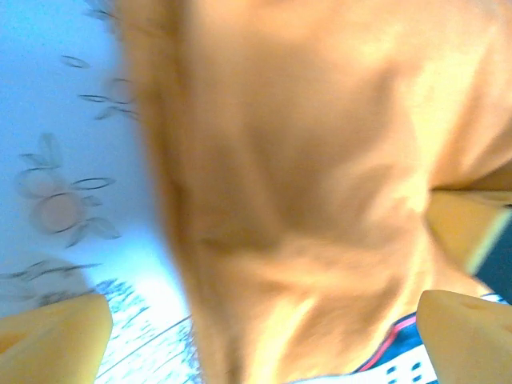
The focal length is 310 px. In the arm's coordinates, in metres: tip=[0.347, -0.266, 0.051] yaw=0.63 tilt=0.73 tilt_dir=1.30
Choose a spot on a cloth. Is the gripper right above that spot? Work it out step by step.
Cloth: pixel (305, 123)
Spot straight below the gripper: (223, 284)
Offset right in the picture ≈ 0.035 m
Offset up in the picture ≈ 0.062 m
Picture right, in the arm's axes = (cos(yaw), sin(yaw)) = (cos(0.63), sin(0.63)) = (0.808, 0.589)
Picture up, in the arm's axes = (-sin(yaw), cos(yaw)) = (-0.589, 0.808)
Move = offset right * picture right + offset up * picture up = 0.035 * (0.808, 0.589) + 0.062 * (-0.589, 0.808) = (-0.008, 0.071) m
New position = tip + move = (0.347, -0.266) + (-0.008, 0.071) = (0.339, -0.195) m
Length of the move = sqrt((-0.008)^2 + 0.071^2) = 0.071 m
Lined up (within 0.02 m)? 0.071 >= 0.02, so no
